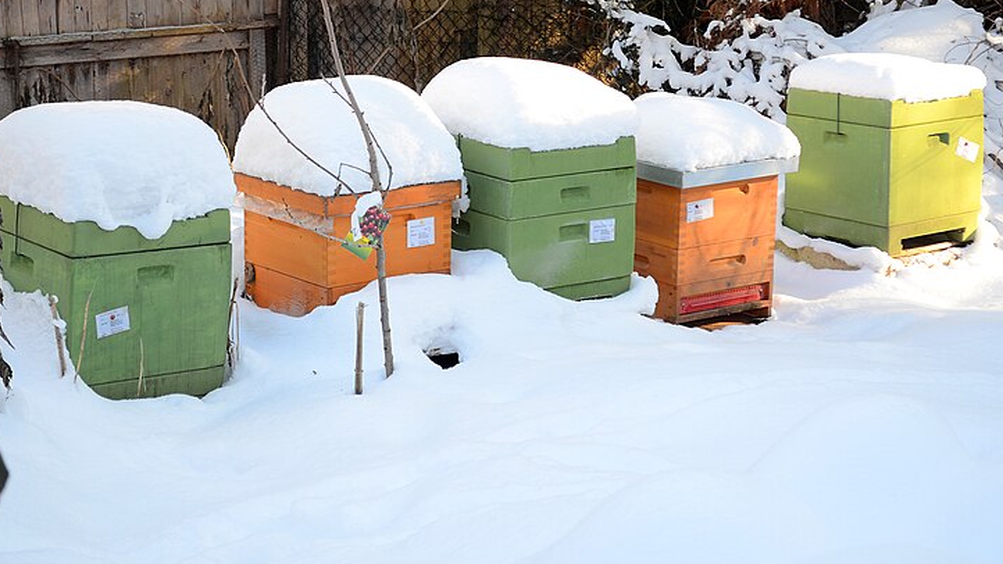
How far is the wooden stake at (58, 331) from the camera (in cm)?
496.5
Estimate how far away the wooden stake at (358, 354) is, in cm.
525.8
